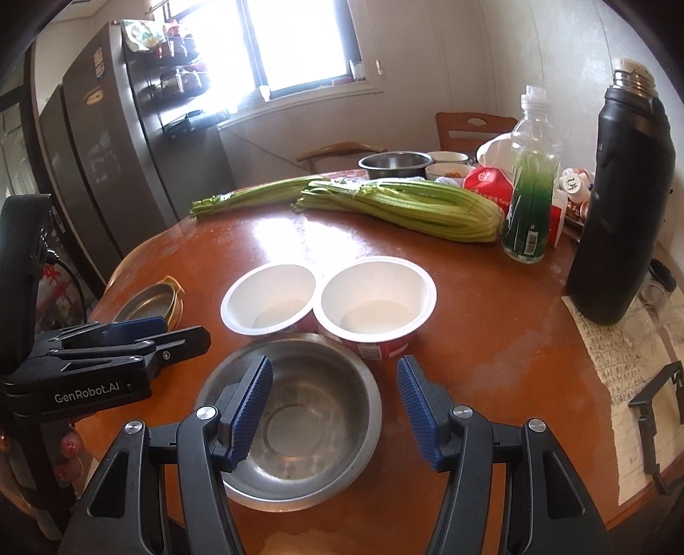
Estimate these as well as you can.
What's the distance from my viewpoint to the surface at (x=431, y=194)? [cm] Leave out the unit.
36.1

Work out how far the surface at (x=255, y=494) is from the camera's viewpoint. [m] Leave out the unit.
0.128

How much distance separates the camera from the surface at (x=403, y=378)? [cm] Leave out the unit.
10.7

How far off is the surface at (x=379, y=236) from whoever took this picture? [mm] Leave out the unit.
404

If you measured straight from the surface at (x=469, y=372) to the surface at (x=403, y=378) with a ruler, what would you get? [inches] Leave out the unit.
5.5

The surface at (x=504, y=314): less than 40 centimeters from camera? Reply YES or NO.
YES

